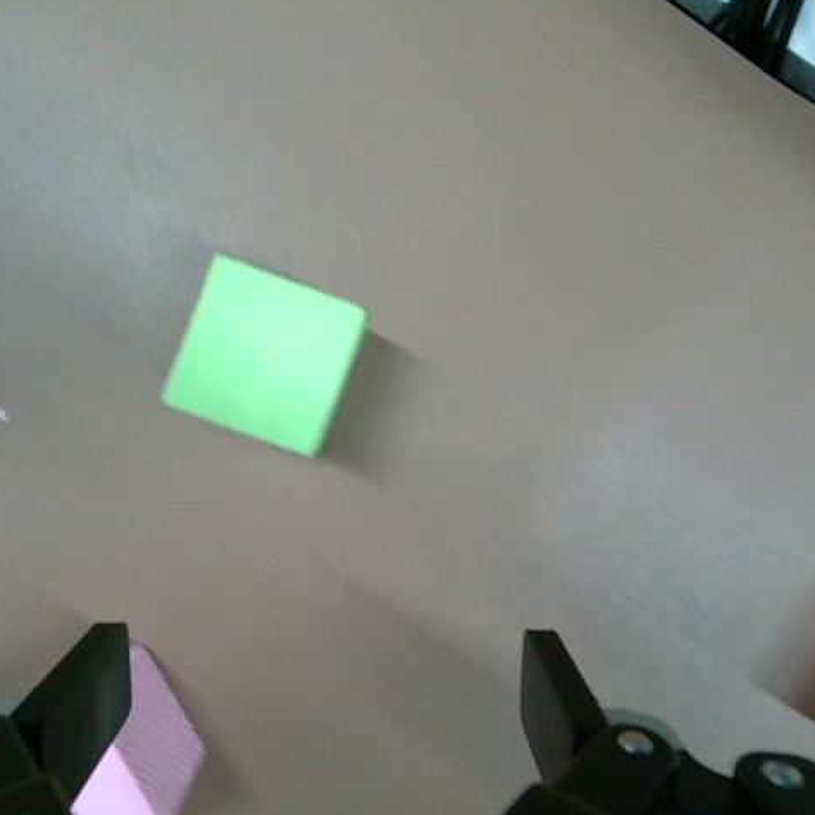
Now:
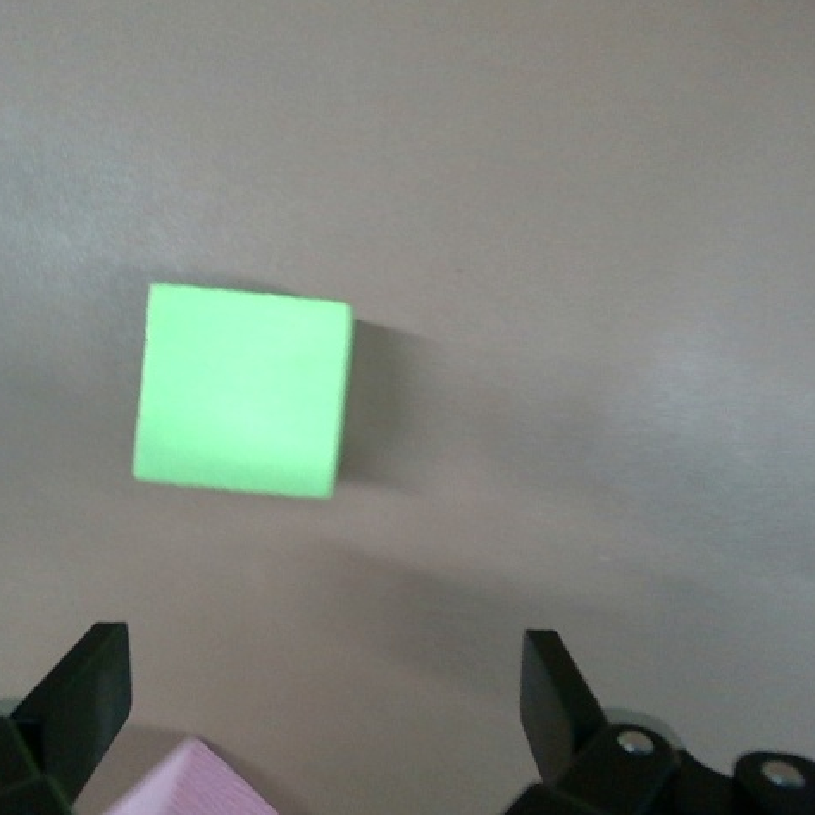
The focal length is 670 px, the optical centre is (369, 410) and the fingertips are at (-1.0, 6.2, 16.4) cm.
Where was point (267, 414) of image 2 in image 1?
[280, 377]
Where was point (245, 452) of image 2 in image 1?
[255, 401]
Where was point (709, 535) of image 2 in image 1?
[614, 581]
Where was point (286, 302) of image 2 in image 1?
[317, 296]
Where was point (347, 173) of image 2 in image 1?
[387, 207]
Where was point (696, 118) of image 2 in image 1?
[675, 235]
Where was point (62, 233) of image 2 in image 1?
[149, 199]
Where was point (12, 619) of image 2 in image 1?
[20, 504]
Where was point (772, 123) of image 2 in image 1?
[735, 256]
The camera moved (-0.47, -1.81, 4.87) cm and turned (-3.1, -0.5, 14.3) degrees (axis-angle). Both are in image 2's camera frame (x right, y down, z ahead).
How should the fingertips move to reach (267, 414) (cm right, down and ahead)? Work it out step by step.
In image 1: (280, 377)
Lens distortion: small
With the camera's turn undone = (280, 377) rotated by (3.1, 0.5, -14.3) degrees = (276, 363)
Shift in y = 363 - 414 = -51 px
Pixels from centre = 363 - 410 = -47 px
Depth = (focal length * move down - pixels from centre * move ahead) / shift = (670 * (-1.81) - (-47) * 4.87) / (-51) = (-1212.7 - (-228.89)) / (-51) = -983.81 / (-51) = 19.3 cm
Right of the camera = (x - centre x) * depth / focal length = (267 - 369) * 19.3 / 670 = -2.9 cm
Down from the camera = (y - centre y) * depth / focal length = (414 - 410) * 19.3 / 670 = 0.1 cm
Offset = (right, down, depth) - fingertips = (-2.9, 0.1, 19.3) - (-1.0, 6.2, 16.4) = (-1.9, -6.1, 2.9) cm
Would closing now pinch that exact spot? no
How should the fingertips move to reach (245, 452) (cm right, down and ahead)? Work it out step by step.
In image 1: (255, 401)
Lens distortion: small
With the camera's turn undone = (255, 401) rotated by (3.1, 0.5, -14.3) degrees = (258, 393)
Shift in y = 393 - 452 = -59 px
Pixels from centre = 393 - 410 = -17 px
Depth = (focal length * move down - pixels from centre * move ahead) / shift = (670 * (-1.81) - (-17) * 4.87) / (-59) = (-1212.7 - (-82.79)) / (-59) = -1129.91 / (-59) = 19.2 cm
Right of the camera = (x - centre x) * depth / focal length = (245 - 369) * 19.2 / 670 = -3.6 cm
Down from the camera = (y - centre y) * depth / focal length = (452 - 410) * 19.2 / 670 = 1.2 cm
Offset = (right, down, depth) - fingertips = (-3.6, 1.2, 19.2) - (-1.0, 6.2, 16.4) = (-2.6, -5.0, 2.8) cm
Would closing now pinch that exact spot? no
